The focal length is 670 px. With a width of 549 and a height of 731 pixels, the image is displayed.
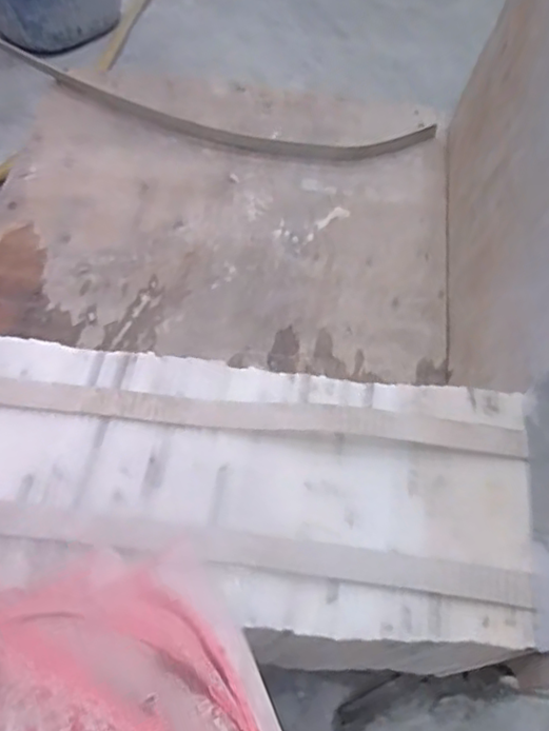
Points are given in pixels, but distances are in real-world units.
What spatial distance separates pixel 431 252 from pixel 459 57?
2.910 ft

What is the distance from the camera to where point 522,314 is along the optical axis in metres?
0.933

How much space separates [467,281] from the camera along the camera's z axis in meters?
1.229

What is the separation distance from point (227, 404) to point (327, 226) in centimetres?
66.5

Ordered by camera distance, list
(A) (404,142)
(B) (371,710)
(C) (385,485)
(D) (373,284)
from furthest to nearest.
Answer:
(A) (404,142) > (D) (373,284) > (B) (371,710) > (C) (385,485)

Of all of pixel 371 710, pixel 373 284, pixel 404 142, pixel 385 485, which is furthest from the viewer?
pixel 404 142

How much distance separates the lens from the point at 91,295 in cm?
130.9

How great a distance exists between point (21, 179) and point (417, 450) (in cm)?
109.9

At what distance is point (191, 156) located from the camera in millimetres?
1485

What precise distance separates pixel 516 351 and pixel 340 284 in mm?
474

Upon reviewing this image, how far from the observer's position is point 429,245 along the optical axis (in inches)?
53.02

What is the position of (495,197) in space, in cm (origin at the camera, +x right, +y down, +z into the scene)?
(39.1, -29.7, 112.7)

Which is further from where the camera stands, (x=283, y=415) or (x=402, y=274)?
(x=402, y=274)

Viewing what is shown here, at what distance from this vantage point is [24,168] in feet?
4.886

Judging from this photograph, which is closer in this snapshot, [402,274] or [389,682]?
[389,682]

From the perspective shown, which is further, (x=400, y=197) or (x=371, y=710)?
(x=400, y=197)

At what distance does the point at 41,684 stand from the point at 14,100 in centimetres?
197.5

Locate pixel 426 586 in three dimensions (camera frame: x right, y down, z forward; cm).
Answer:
(16.9, 23.9, 73.2)

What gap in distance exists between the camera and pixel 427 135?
4.965ft

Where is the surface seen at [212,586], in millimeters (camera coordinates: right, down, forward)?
(-63, 236, 750)

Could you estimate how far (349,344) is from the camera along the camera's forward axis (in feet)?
4.083

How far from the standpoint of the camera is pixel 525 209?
0.981 metres

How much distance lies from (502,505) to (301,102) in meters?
1.127
